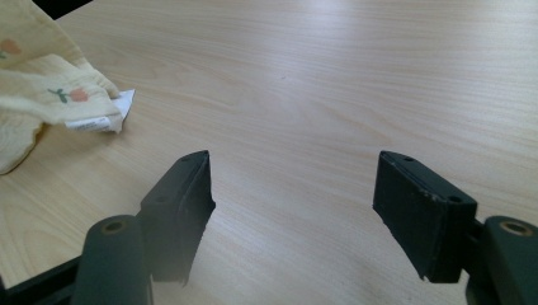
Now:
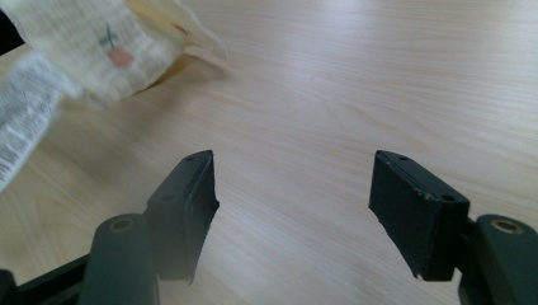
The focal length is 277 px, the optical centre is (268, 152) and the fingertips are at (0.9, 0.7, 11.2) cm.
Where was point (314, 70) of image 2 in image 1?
[284, 70]
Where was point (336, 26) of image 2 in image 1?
[306, 26]
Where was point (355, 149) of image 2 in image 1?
[327, 146]
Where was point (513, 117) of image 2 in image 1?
[491, 114]
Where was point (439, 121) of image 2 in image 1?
[408, 117]
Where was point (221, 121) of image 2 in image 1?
[192, 122]
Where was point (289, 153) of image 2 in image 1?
[260, 152]
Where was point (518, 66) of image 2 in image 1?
[484, 64]
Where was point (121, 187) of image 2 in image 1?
[92, 192]
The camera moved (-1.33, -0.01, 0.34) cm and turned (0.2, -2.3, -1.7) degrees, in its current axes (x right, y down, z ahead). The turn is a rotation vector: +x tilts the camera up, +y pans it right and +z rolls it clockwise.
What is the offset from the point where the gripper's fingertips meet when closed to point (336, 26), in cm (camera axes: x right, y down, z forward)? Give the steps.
Same point in image 1: (306, 26)
Lens distortion: small, but there's too little parallax to triangulate reliably
Depth: about 29.6 cm
Right of the camera: about 7.4 cm
Down from the camera: about -13.6 cm
Offset = (right, down, depth) - fingertips = (7.4, -13.6, 29.6) - (0.9, 0.7, 11.2) = (6.5, -14.3, 18.4) cm
Between the fingers? no
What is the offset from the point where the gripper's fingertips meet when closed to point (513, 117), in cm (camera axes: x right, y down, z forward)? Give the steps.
Same point in image 1: (491, 114)
Lens distortion: small
With the camera's turn undone = (491, 114) rotated by (-0.2, 2.3, 1.7) degrees = (511, 121)
Shift in y = 121 - 117 = 4 px, too small to triangulate
Depth: about 17.5 cm
Right of the camera = (x - centre x) * depth / focal length = (513 - 268) * 17.5 / 277 = 15.5 cm
Down from the camera = (y - centre y) * depth / focal length = (117 - 152) * 17.5 / 277 = -2.2 cm
Offset = (right, down, depth) - fingertips = (15.5, -2.2, 17.5) - (0.9, 0.7, 11.2) = (14.6, -2.9, 6.3) cm
Between the fingers? no
